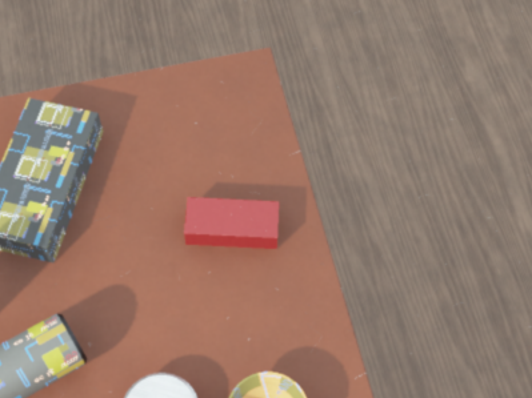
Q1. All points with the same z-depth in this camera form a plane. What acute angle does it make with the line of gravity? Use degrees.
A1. 62

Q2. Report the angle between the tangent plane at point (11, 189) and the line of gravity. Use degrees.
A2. 90

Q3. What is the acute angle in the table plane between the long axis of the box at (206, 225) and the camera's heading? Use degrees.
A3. 89

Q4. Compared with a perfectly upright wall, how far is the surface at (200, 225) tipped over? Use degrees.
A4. 90

